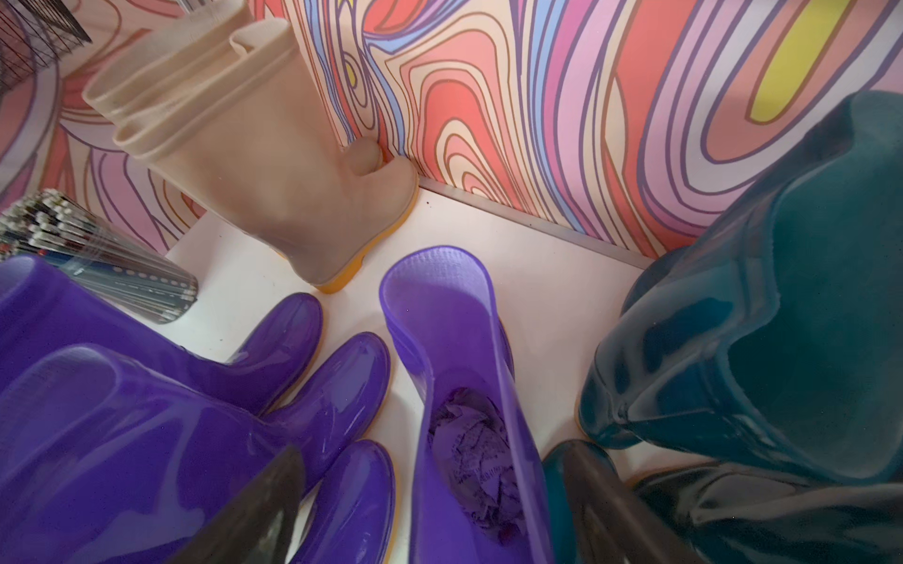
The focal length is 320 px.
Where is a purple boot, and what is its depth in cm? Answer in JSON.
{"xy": [127, 457], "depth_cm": 16.2}
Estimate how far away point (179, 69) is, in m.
0.284
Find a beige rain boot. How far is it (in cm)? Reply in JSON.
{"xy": [242, 144], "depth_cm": 27.5}
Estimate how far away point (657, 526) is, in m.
0.067
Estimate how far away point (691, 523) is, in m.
0.190
